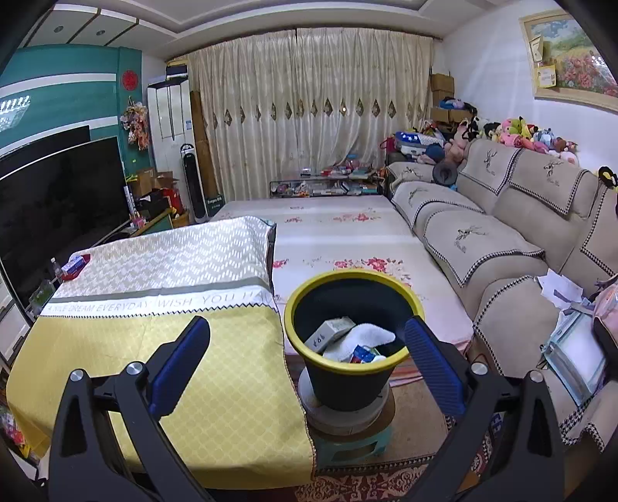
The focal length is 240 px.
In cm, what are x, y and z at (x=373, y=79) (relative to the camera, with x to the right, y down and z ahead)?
(76.8, -198.0, 211.4)

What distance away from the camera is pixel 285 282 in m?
1.22

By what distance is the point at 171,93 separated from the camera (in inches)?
72.40

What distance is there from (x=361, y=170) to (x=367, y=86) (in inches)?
41.31

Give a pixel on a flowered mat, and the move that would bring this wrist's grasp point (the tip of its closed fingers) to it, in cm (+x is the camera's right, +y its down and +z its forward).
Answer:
(347,231), offset (29.8, -19.0, 157.9)

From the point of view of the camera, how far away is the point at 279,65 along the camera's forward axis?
2.10 m

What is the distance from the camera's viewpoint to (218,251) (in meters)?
0.47

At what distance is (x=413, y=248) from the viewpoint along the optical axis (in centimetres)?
142.9

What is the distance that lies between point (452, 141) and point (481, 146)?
471mm

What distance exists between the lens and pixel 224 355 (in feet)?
0.84

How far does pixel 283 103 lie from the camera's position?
238.4 centimetres

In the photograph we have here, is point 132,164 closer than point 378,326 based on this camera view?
No

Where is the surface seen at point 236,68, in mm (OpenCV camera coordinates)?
(-834, -2185, 2095)

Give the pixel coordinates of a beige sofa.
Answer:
[502,247]

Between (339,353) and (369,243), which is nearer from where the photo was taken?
(339,353)

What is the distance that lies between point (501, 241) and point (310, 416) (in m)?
1.09

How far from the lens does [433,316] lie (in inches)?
35.60

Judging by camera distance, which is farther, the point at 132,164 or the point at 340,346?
the point at 132,164

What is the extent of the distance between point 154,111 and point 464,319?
122.55 inches
